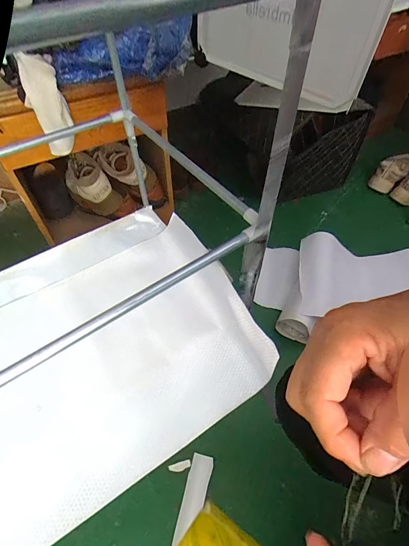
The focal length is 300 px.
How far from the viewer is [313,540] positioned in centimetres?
16.7

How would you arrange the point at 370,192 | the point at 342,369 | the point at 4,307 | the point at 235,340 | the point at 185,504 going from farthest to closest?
the point at 370,192
the point at 185,504
the point at 4,307
the point at 235,340
the point at 342,369

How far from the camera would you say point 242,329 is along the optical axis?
1.229ft

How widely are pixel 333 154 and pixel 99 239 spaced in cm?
90.9

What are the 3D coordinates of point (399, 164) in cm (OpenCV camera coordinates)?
(76.4, -42.5, 118.5)

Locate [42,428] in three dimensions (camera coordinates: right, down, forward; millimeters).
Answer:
(-215, 207, 402)

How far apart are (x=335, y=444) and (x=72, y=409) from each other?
369 millimetres

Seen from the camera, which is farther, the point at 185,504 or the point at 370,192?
the point at 370,192

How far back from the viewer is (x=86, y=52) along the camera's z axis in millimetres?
501

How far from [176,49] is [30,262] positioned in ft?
1.58

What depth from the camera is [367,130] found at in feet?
3.39

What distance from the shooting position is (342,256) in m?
0.92

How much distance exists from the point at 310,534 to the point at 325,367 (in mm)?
94

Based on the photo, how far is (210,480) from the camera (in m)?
0.62

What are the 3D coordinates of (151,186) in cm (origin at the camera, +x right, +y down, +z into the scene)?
(-16.5, -26.7, 93.7)

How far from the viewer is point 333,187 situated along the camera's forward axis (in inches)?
47.67

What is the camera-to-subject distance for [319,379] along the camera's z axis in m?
0.17

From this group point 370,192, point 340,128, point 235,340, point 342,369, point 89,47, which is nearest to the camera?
point 342,369

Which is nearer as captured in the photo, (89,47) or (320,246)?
(89,47)

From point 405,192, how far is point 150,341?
1.18m

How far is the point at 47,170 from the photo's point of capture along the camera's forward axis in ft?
3.06

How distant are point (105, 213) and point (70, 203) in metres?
0.15
